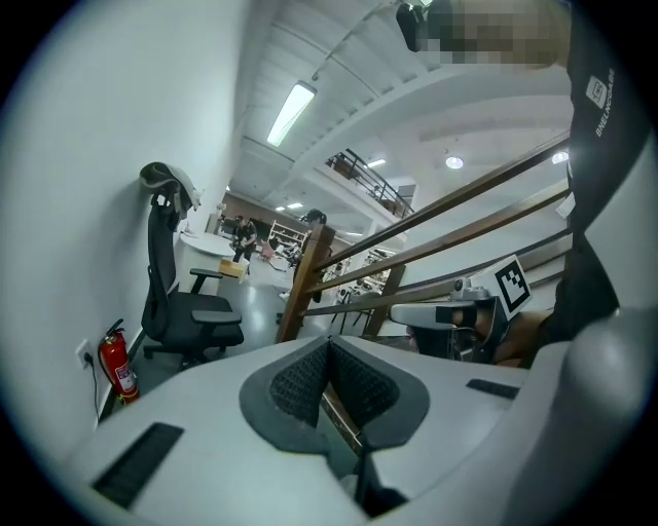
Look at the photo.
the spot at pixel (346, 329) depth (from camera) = 8.5 ft.
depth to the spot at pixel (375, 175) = 13.4 ft.
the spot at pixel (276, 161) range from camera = 9.3 ft.
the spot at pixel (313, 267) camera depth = 4.6 ft.
